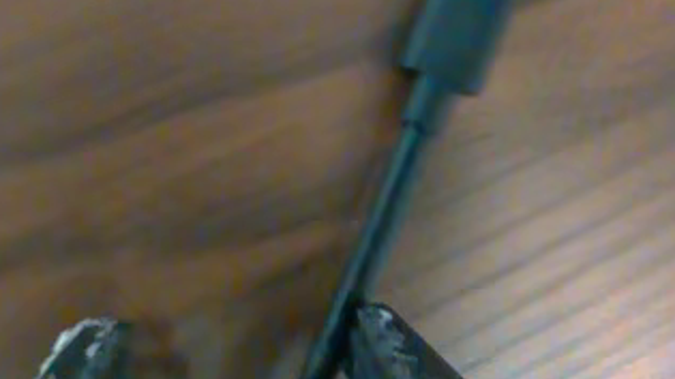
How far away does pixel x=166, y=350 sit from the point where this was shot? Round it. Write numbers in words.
ten centimetres

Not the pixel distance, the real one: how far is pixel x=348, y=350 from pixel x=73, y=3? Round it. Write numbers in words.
six centimetres

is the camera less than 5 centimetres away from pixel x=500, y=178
no

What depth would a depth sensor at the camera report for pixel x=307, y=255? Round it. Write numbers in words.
ten centimetres

